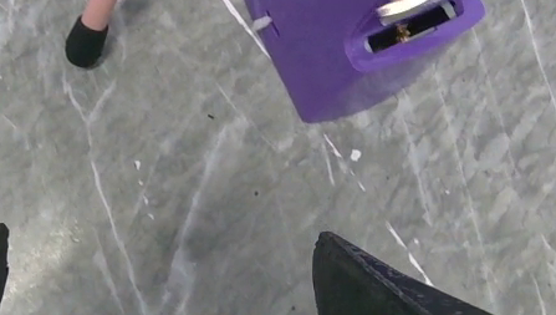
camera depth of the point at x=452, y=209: 34 centimeters
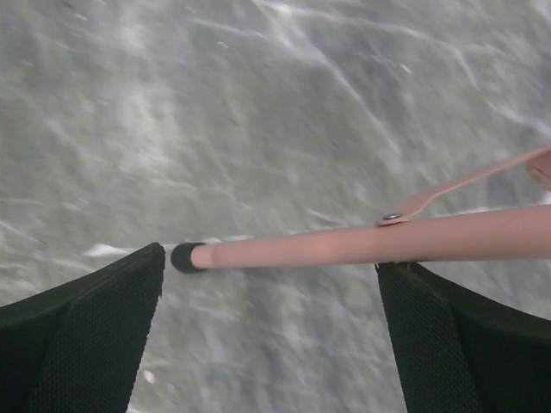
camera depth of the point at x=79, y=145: 24 centimeters
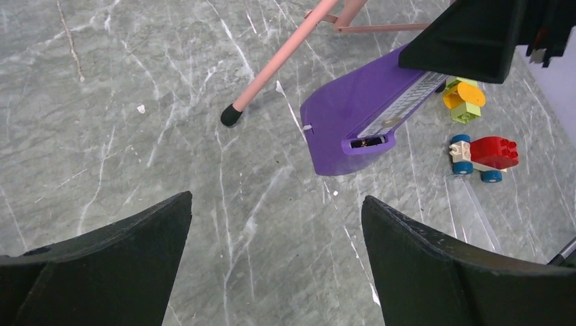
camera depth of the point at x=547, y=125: 61 centimeters
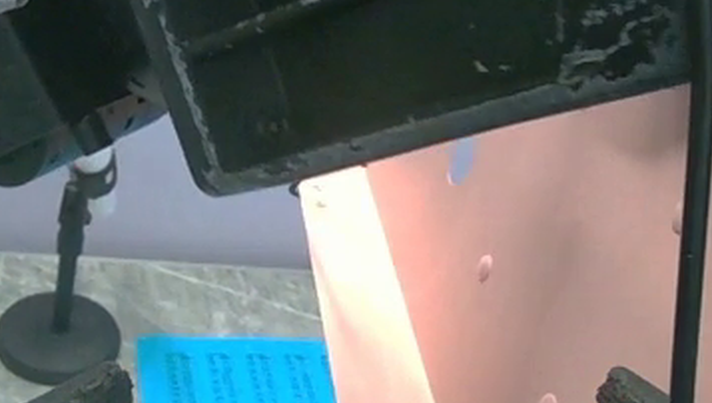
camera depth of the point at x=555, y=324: 24 centimeters
